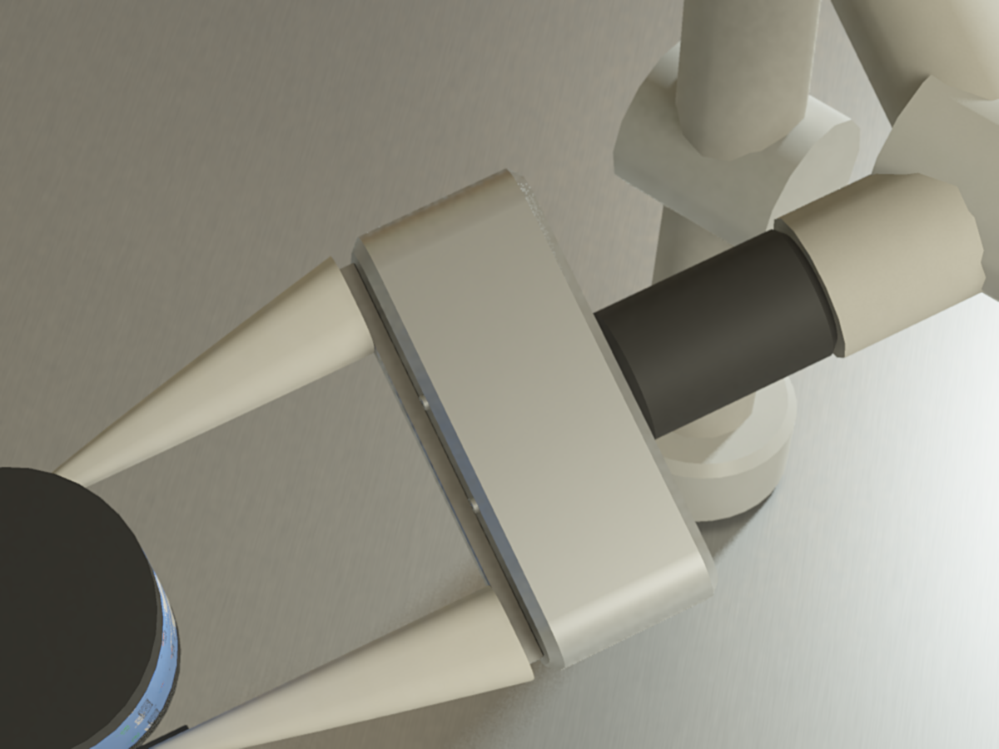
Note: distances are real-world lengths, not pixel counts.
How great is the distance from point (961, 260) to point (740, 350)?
0.239 feet

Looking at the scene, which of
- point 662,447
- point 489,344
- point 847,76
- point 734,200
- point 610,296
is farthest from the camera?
point 847,76

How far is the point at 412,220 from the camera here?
1037 millimetres

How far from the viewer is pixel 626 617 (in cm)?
102.3

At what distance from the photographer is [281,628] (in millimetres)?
1331

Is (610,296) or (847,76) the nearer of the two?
(610,296)

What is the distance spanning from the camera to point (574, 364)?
1.029 metres

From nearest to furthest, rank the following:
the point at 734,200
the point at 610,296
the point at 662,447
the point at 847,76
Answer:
the point at 734,200 < the point at 662,447 < the point at 610,296 < the point at 847,76

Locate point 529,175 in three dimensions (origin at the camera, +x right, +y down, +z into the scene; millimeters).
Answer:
(13, -86, 1500)

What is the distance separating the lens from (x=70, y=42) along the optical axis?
153.4 cm

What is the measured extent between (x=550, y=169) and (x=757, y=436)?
19.6cm

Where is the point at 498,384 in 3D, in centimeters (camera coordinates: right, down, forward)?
(0.0, 0.3, 102.6)

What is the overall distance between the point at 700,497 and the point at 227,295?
0.732ft

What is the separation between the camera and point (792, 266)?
1040 millimetres

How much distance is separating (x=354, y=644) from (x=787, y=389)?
0.669 feet

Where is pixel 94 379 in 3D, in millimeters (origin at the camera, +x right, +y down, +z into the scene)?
(-165, 2, 1407)

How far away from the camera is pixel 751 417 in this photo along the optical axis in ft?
4.498

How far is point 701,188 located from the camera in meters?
1.252

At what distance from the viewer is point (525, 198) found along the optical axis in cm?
103.5

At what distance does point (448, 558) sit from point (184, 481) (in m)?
0.111

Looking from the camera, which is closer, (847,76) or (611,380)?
(611,380)

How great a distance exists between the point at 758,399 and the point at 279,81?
286 mm
